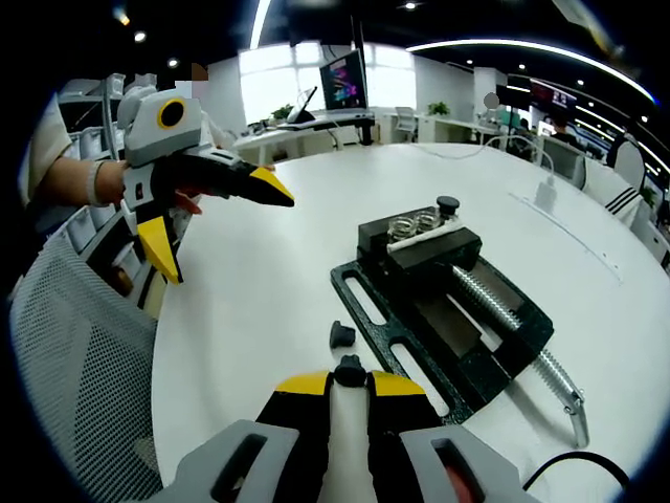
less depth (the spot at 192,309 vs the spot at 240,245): the spot at 192,309
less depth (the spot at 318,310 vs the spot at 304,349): the spot at 304,349
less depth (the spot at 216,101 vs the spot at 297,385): the spot at 297,385
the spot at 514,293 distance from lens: 12.7 centimeters
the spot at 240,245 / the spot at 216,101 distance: 417.0 centimeters
